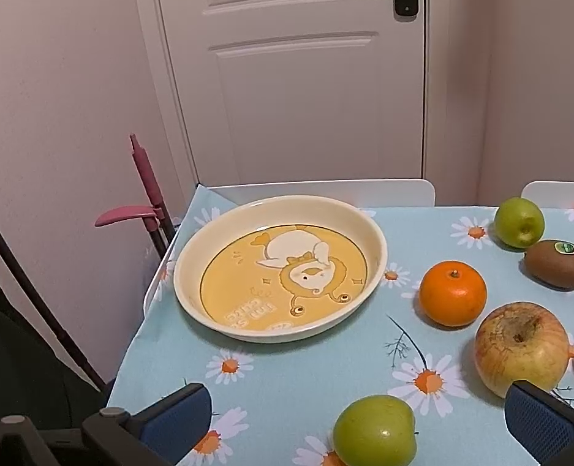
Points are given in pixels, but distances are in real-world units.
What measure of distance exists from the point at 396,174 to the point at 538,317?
1.217 meters

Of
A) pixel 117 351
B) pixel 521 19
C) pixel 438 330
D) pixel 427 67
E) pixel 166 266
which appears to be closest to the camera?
pixel 438 330

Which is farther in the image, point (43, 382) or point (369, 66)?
point (369, 66)

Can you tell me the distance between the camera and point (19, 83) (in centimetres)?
77.7

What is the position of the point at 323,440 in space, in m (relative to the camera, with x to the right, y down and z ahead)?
(0.023, 0.147, 0.302)

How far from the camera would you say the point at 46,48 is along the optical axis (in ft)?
2.763

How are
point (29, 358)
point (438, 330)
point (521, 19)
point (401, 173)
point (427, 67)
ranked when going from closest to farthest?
1. point (29, 358)
2. point (438, 330)
3. point (521, 19)
4. point (427, 67)
5. point (401, 173)

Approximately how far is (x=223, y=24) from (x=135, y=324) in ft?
2.931

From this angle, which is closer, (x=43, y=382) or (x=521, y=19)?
(x=43, y=382)

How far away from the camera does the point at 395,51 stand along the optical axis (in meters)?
1.217

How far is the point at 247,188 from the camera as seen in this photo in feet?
1.744

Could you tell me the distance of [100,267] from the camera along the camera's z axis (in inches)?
43.01

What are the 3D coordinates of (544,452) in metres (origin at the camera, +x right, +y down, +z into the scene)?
(0.067, 0.057, 0.097)

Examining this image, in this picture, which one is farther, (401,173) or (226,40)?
(401,173)

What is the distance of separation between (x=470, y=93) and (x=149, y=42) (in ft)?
3.217

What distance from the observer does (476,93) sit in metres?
1.246

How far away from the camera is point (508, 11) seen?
3.115 ft

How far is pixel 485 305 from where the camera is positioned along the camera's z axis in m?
0.382

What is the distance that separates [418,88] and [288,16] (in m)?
0.434

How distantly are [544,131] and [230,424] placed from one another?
828mm

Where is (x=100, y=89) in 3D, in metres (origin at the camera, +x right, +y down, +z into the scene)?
(-0.491, -0.377, 1.081)

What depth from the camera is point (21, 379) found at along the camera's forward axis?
258 mm

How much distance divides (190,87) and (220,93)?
97mm
